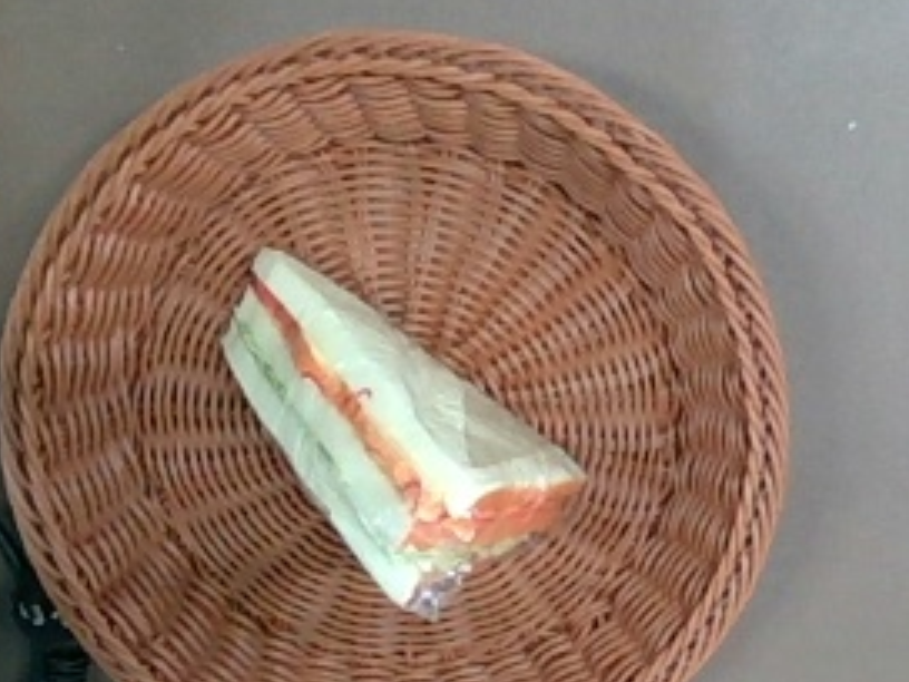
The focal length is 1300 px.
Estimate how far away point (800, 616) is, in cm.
56.4
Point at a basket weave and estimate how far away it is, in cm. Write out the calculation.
Pixel: (452, 178)
Edges: (1, 416), (783, 416)
Size in pixels = 783 - 1 = 782 px
True size: about 28.8 cm
Distance = focal length * true size / size in pixels = 1300 * 28.8 / 782 = 47.9 cm
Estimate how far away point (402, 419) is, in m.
0.434
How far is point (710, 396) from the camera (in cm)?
50.4
